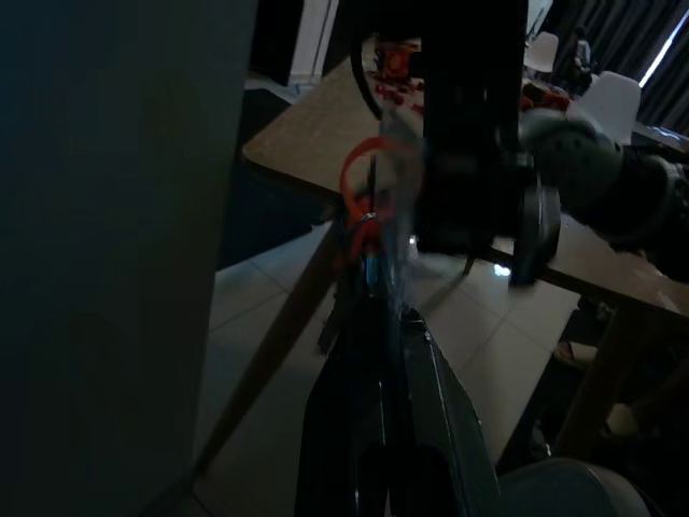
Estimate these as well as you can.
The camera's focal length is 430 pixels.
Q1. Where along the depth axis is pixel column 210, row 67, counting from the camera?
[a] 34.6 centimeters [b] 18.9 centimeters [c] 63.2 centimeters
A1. a

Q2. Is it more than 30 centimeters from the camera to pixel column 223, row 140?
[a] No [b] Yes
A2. b

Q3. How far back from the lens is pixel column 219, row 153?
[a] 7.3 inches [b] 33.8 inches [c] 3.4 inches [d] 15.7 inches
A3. d

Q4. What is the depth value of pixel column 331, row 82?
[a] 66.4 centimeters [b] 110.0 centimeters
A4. a

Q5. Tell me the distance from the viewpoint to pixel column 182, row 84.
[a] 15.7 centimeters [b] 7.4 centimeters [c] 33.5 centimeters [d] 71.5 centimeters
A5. c

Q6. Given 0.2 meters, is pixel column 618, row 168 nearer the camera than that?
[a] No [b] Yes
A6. a

